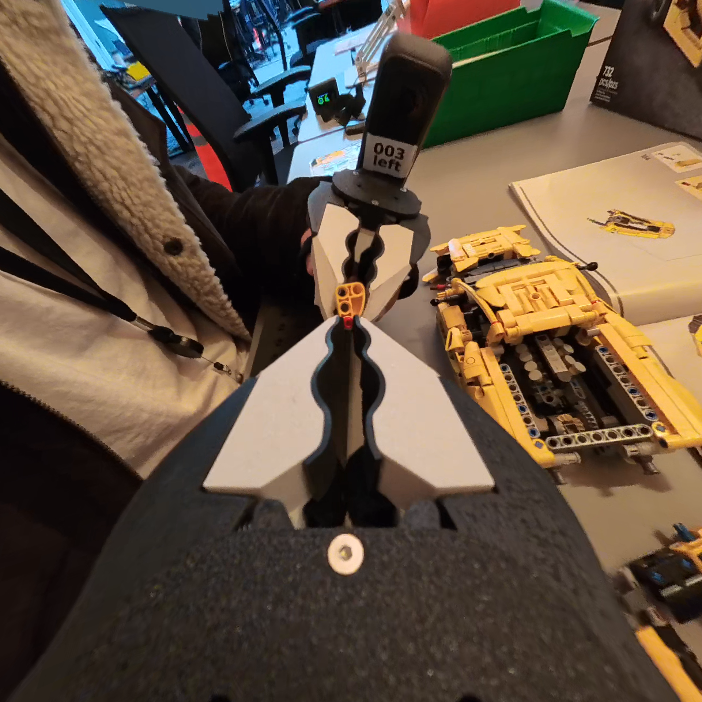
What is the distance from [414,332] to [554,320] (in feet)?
0.426

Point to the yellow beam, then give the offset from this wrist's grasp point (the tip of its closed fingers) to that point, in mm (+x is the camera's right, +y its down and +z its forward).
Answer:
[350,298], offset (1, -12, -1)

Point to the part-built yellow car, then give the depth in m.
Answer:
(551, 342), 0.221 m

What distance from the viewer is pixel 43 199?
19.5 centimetres

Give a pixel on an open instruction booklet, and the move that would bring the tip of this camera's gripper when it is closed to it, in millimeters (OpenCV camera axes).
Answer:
(607, 212), offset (284, -137, 172)

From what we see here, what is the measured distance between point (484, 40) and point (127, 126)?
2.247 ft

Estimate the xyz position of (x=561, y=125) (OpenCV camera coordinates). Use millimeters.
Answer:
(328, -351, 458)

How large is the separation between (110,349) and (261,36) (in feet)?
16.677

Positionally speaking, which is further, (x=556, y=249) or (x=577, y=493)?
(x=556, y=249)

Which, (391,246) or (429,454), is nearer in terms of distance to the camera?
(429,454)

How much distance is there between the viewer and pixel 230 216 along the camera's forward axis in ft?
1.123

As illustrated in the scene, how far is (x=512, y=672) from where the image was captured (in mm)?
38

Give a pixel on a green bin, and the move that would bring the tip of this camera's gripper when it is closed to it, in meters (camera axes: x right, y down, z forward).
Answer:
[513, 76], offset (0.245, -0.399, 0.291)

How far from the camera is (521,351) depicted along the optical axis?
0.221 m

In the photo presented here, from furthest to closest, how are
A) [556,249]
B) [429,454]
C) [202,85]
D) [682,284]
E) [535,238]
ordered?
[202,85], [535,238], [556,249], [682,284], [429,454]

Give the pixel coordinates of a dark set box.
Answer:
(653, 68)

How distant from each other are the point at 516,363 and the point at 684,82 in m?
0.441

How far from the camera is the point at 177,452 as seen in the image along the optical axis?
0.072 m

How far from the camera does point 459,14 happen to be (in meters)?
0.772

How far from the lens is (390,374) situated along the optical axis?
9.7 cm

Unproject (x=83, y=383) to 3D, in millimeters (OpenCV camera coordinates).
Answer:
(-167, 20, 184)

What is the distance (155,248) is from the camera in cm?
24.1

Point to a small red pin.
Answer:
(347, 323)
